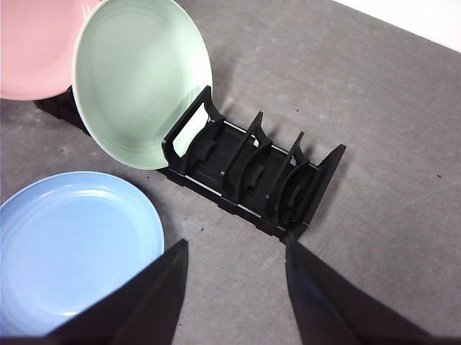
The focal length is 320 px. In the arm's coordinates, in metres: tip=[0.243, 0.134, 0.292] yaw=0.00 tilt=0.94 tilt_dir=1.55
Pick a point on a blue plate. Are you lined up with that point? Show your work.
Blue plate: pixel (82, 230)
Where the gripper would land, going straight down: (226, 333)
Gap right in the image ≈ -0.173 m
Gap up in the image ≈ 0.106 m
Image right, in the arm's axes = (cos(yaw), sin(yaw)) = (cos(0.00), sin(0.00)) = (1.000, 0.000)
Image up, in the arm's axes = (-sin(yaw), cos(yaw)) = (0.000, 1.000)
Move = gap right * image right + gap up * image up = -0.173 * (1.000, 0.000) + 0.106 * (0.000, 1.000) = (-0.173, 0.106) m
New position = tip + move = (0.243, 0.134) + (-0.173, 0.106) = (0.070, 0.240) m
Length of the move = sqrt((-0.173)^2 + 0.106^2) = 0.203 m
Lined up (within 0.02 m)? 0.203 >= 0.02, so no
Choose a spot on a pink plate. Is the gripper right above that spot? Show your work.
Pink plate: pixel (40, 29)
Where the gripper would land, going straight down: (226, 333)
Gap right in the image ≈ -0.239 m
Gap up in the image ≈ 0.320 m
Image right, in the arm's axes = (cos(yaw), sin(yaw)) = (cos(0.00), sin(0.00)) = (1.000, 0.000)
Image up, in the arm's axes = (-sin(yaw), cos(yaw)) = (0.000, 1.000)
Move = gap right * image right + gap up * image up = -0.239 * (1.000, 0.000) + 0.320 * (0.000, 1.000) = (-0.239, 0.320) m
New position = tip + move = (0.243, 0.134) + (-0.239, 0.320) = (0.004, 0.454) m
Length of the move = sqrt((-0.239)^2 + 0.320^2) = 0.399 m
Lined up (within 0.02 m)? 0.399 >= 0.02, so no
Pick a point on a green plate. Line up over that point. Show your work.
Green plate: pixel (141, 61)
Where the gripper would land, going straight down: (226, 333)
Gap right in the image ≈ -0.110 m
Gap up in the image ≈ 0.278 m
Image right, in the arm's axes = (cos(yaw), sin(yaw)) = (cos(0.00), sin(0.00)) = (1.000, 0.000)
Image up, in the arm's axes = (-sin(yaw), cos(yaw)) = (0.000, 1.000)
Move = gap right * image right + gap up * image up = -0.110 * (1.000, 0.000) + 0.278 * (0.000, 1.000) = (-0.110, 0.278) m
New position = tip + move = (0.243, 0.134) + (-0.110, 0.278) = (0.133, 0.412) m
Length of the move = sqrt((-0.110)^2 + 0.278^2) = 0.299 m
Lined up to begin with (within 0.02 m)? 0.299 >= 0.02, so no
